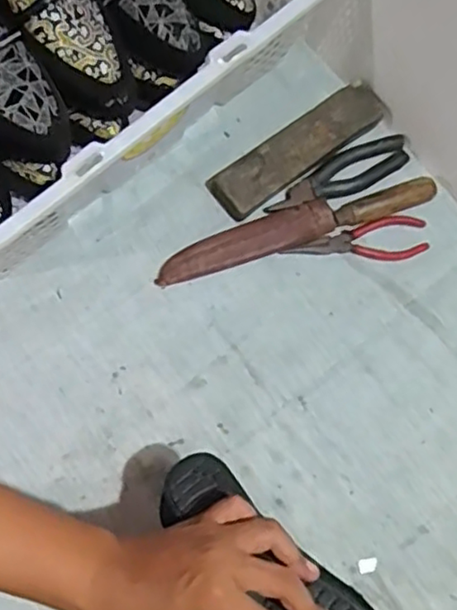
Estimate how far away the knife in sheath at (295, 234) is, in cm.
68.7
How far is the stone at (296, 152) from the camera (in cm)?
69.6
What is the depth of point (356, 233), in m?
0.689
